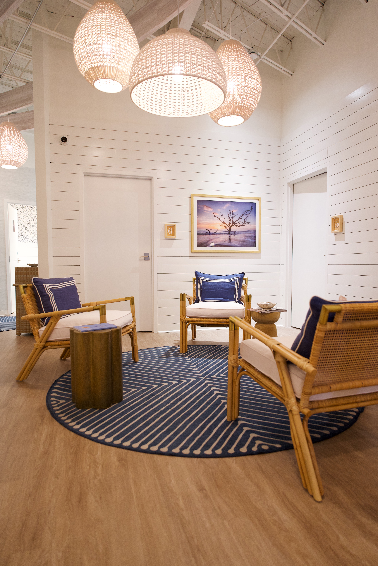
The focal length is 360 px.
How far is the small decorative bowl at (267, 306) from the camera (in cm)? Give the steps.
Edges: (257, 304), (274, 305)
True span ≈ 17.7 cm
Span in the image = √((274 - 257)² + (305 - 304)²) = 17 px
Distance = focal length · true span / span in the image = 360 · 17.7 / 17 = 374.8 cm
